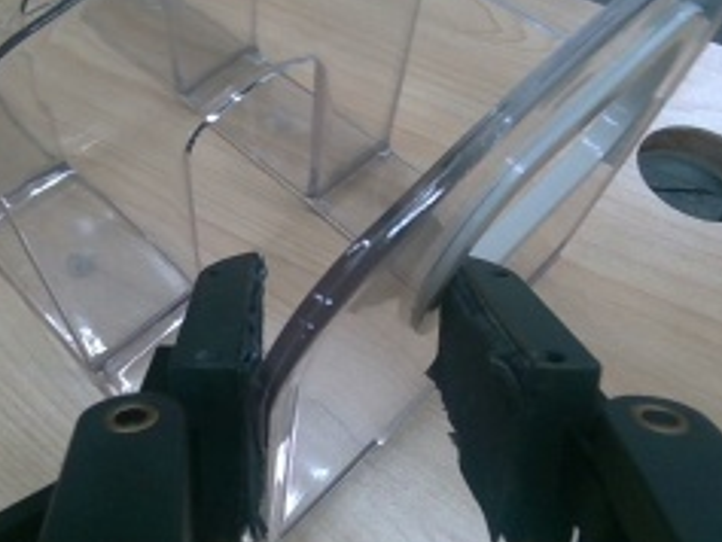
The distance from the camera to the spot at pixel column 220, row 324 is 83 millimetres.
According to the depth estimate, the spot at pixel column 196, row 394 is 74 millimetres from the camera.
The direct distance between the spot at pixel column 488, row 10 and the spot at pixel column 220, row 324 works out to 287 millimetres.
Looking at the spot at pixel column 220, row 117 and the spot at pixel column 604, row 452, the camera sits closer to the spot at pixel column 604, row 452.
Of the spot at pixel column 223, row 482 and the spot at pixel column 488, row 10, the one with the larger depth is the spot at pixel column 488, row 10.
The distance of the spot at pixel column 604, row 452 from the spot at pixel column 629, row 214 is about 213 millimetres.
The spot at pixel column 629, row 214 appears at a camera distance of 267 millimetres.
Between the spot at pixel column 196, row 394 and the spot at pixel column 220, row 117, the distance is 217 millimetres.
